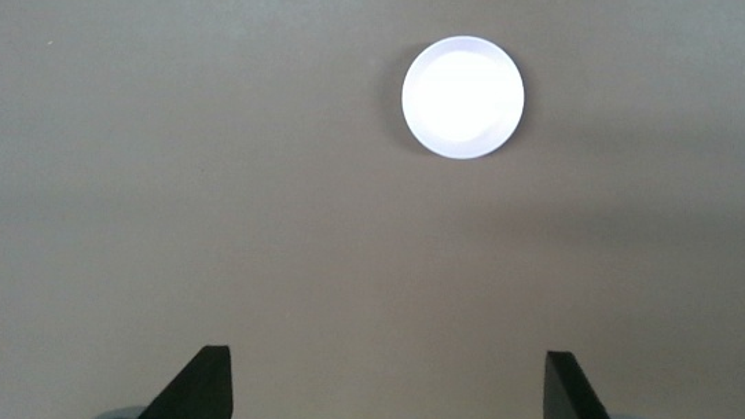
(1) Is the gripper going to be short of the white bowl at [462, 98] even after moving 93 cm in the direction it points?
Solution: no
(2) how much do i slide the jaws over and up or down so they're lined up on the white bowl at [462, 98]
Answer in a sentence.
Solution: Before approaching the white bowl at [462, 98], the arm must first move 5.2 cm right and 11.3 cm up.
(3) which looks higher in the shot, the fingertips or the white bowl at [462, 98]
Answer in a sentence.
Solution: The white bowl at [462, 98] is higher in the shot.
